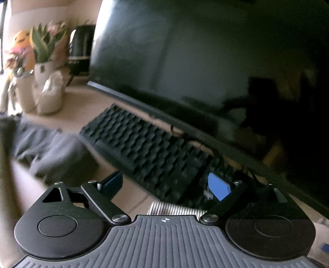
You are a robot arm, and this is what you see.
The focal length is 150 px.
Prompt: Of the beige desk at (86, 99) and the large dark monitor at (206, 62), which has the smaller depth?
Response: The large dark monitor

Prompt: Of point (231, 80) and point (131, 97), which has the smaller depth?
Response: Point (231, 80)

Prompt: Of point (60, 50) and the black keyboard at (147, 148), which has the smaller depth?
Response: The black keyboard at (147, 148)

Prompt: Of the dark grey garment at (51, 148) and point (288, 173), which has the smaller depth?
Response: Point (288, 173)

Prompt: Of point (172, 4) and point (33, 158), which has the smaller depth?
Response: Point (172, 4)

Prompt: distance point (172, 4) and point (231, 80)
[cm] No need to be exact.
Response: 17 cm

